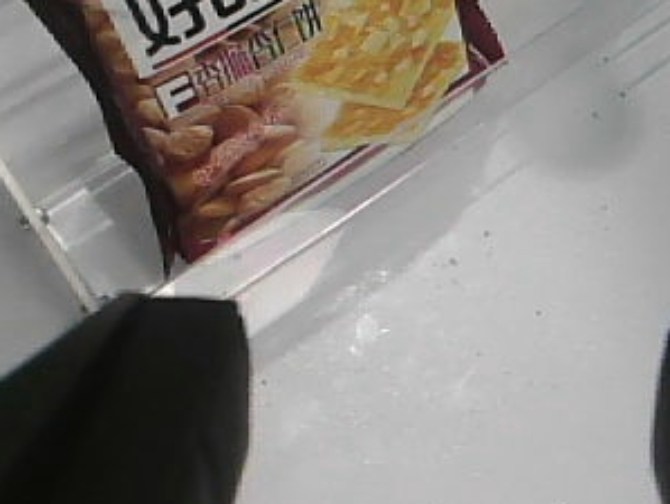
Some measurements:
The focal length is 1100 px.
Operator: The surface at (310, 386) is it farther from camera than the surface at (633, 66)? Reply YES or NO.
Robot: NO
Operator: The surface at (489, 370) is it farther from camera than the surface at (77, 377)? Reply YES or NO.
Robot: YES
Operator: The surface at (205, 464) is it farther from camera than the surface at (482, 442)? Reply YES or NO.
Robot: NO
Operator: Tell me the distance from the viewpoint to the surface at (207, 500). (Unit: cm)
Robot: about 10.0 centimeters
